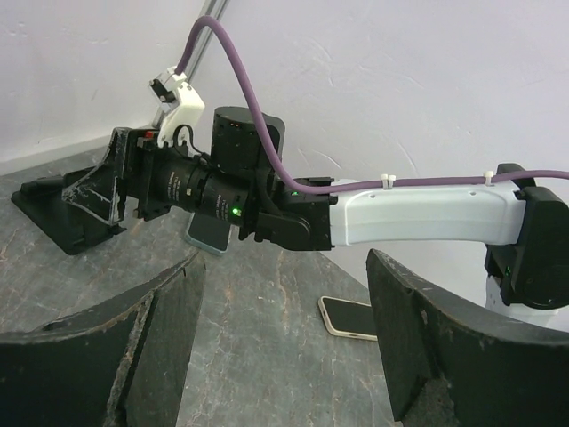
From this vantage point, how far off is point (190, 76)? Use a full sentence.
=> Relative to the camera, point (190, 76) sits at a depth of 74.5 cm.
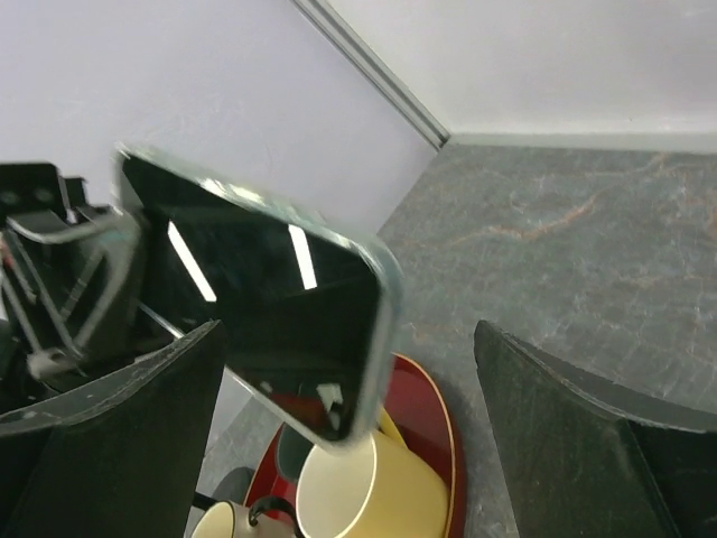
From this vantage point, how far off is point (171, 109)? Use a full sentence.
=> Relative to the camera, point (171, 109) sits at a depth of 63.6 cm.
